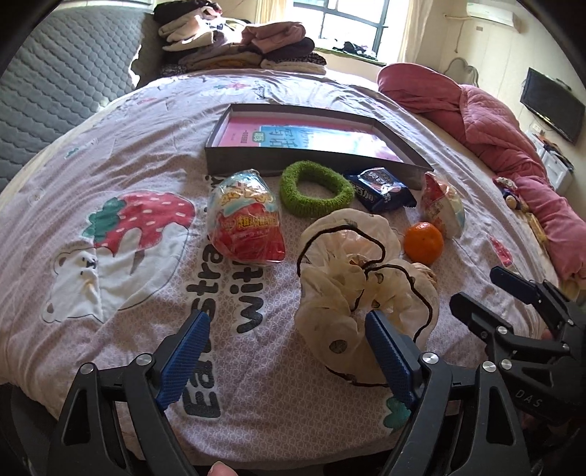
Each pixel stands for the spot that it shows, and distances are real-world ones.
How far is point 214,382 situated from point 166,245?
0.109 meters

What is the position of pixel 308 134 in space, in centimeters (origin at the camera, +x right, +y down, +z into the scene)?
(3.1, -19.5, 34.1)

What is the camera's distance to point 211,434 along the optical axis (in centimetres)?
9.6

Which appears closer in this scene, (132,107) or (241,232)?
(241,232)

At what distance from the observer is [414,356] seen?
0.233ft

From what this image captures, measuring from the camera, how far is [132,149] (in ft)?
0.848

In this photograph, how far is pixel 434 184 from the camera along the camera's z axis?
20.0 cm

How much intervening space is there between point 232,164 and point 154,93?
2.013 feet

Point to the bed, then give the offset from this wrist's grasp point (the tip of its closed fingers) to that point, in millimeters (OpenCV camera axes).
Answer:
(109, 154), offset (-289, -191, 122)

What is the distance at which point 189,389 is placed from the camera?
0.108 meters

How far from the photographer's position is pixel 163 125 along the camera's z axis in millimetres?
327

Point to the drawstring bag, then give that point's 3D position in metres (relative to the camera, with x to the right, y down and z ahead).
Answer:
(351, 279), at (0.032, 0.015, 0.115)

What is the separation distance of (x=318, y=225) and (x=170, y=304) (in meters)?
0.107

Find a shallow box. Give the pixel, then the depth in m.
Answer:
[234, 160], 0.229 m

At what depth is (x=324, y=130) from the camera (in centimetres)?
36.4

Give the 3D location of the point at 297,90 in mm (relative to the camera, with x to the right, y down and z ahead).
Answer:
(25, -497, 571)

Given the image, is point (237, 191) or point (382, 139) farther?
point (382, 139)

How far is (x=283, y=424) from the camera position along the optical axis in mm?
105

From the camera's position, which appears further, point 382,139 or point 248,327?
point 382,139
